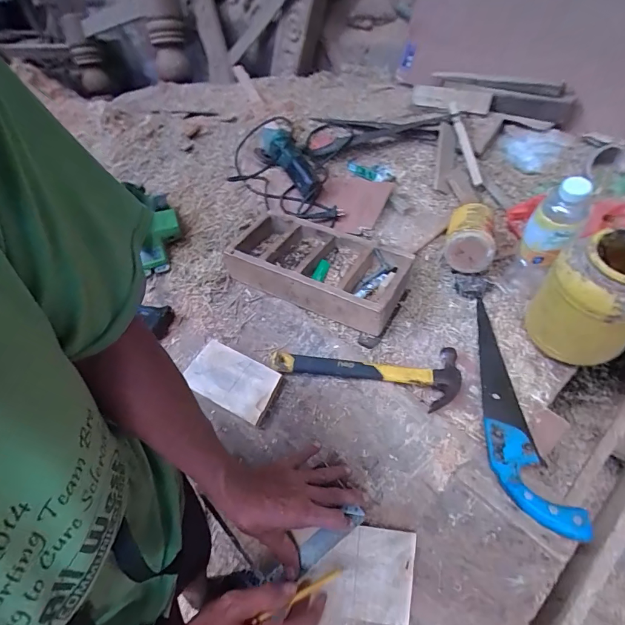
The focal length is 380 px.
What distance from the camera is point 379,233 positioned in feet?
2.843

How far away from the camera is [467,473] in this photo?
55.8cm

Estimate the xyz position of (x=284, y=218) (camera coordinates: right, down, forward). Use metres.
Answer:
(-0.064, -0.216, 0.879)

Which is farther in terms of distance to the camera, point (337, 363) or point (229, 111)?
point (229, 111)

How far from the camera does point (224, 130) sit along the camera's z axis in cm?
111.7

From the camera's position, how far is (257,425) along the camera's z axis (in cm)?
64.1

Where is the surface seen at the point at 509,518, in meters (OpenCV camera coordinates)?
(0.267, 0.280, 0.517)

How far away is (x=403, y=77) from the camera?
3.357ft

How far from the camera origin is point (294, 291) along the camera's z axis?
2.527ft

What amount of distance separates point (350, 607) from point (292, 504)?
146mm

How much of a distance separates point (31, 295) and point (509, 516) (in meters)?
0.598

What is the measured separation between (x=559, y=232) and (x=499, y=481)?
404 mm

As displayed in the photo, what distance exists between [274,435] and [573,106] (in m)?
0.975

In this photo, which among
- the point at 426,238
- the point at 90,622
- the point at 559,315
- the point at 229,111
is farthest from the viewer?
the point at 229,111

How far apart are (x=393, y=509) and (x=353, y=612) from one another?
136mm

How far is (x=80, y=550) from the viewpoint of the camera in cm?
30.8

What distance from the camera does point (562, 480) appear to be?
2.585ft

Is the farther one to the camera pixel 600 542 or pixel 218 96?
pixel 218 96

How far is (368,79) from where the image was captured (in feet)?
3.591

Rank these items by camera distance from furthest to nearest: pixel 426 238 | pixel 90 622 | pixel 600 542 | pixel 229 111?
pixel 229 111 → pixel 426 238 → pixel 600 542 → pixel 90 622

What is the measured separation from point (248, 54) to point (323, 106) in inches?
17.75

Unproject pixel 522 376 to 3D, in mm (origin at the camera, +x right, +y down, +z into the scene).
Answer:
(374, 114, 678)

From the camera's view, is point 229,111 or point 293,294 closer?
point 293,294
